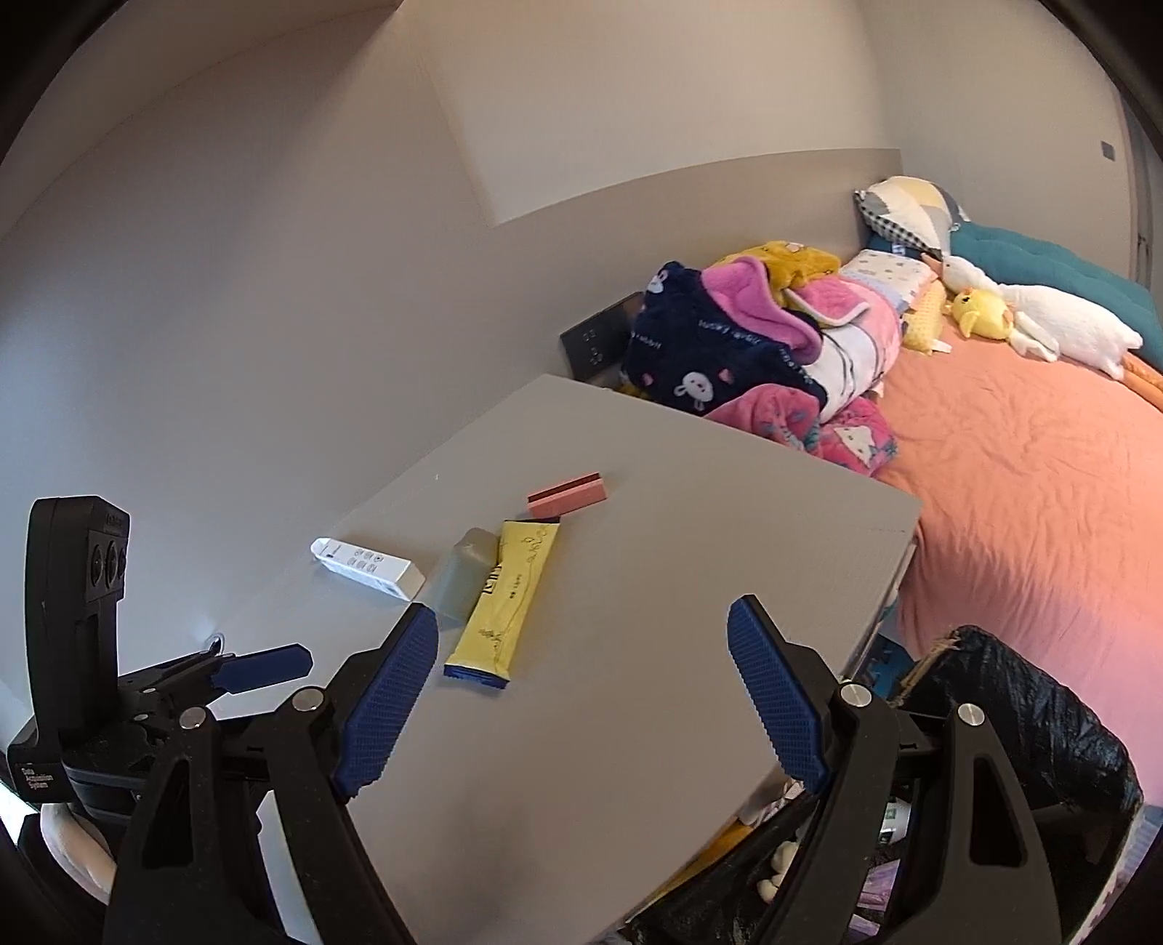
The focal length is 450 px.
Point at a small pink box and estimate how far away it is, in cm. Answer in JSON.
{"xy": [587, 490], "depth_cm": 37.1}
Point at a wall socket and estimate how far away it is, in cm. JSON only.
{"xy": [595, 342], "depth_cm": 63.2}
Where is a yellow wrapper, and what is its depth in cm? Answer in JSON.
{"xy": [482, 658], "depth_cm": 27.0}
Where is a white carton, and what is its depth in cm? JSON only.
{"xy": [393, 576], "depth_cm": 34.2}
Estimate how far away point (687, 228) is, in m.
0.68
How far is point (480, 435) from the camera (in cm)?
52.8
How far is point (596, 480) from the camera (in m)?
0.37
